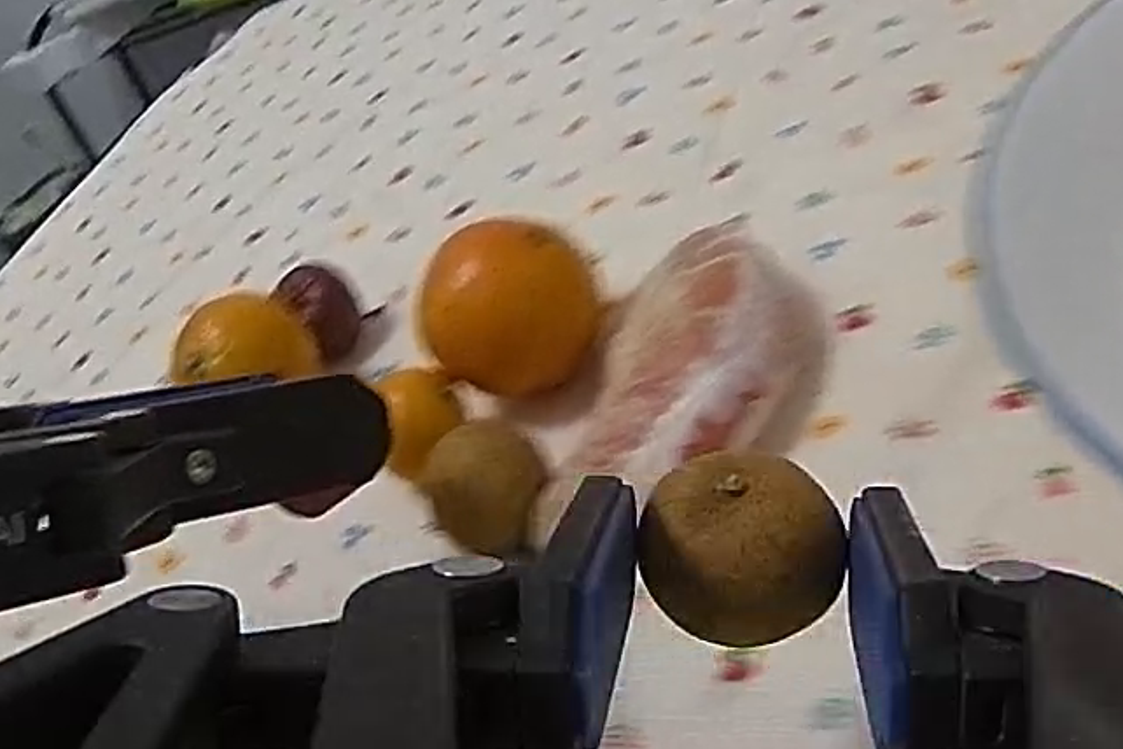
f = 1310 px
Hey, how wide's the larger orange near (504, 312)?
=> 1.6 inches.
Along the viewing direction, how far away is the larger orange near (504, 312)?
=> 10.7 inches.
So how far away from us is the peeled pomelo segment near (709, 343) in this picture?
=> 10.0 inches.
